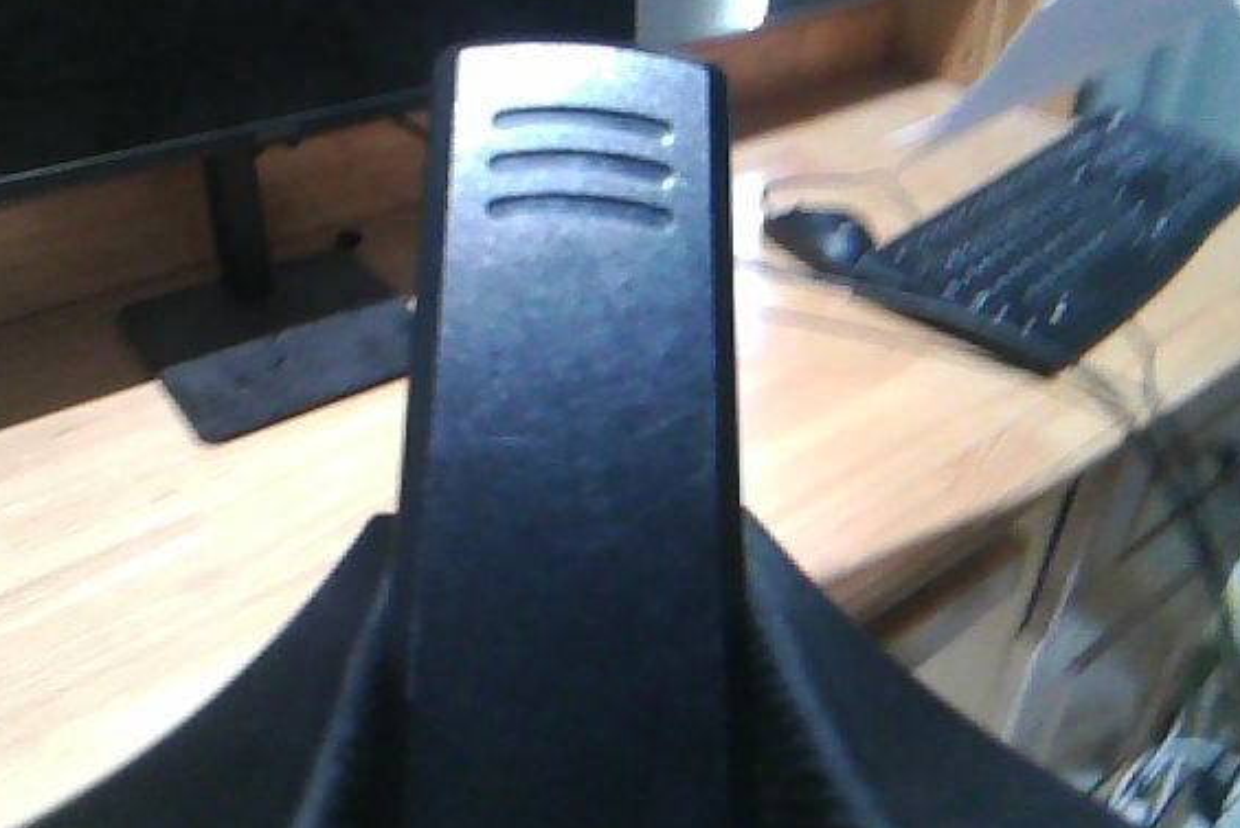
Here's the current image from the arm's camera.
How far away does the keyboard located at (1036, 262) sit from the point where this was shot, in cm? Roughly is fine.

76 cm.

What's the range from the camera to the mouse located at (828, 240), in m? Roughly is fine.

0.79 m.

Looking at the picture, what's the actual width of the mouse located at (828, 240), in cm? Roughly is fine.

4 cm.

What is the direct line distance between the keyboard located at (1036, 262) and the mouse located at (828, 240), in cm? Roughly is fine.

14 cm.

